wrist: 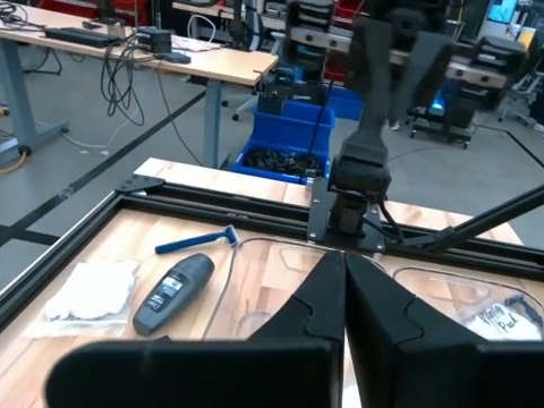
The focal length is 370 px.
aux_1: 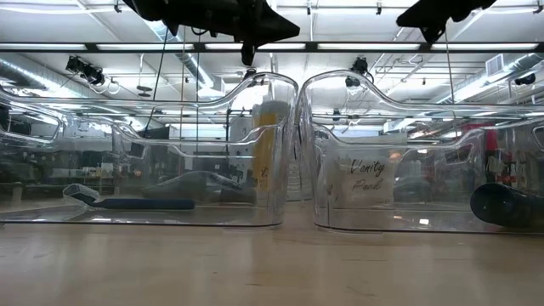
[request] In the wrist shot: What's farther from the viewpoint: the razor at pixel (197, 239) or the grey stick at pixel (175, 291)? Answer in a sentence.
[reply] Comparing the grey stick at pixel (175, 291) and the razor at pixel (197, 239), the more distant object is the razor.
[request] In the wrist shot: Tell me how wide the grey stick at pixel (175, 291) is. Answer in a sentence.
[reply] A gripper closing on the grey stick at pixel (175, 291) needs an opening of about 1.7 inches.
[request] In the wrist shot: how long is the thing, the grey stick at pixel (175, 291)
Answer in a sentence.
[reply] Tip to tip, the grey stick at pixel (175, 291) measures about 4.6 inches.
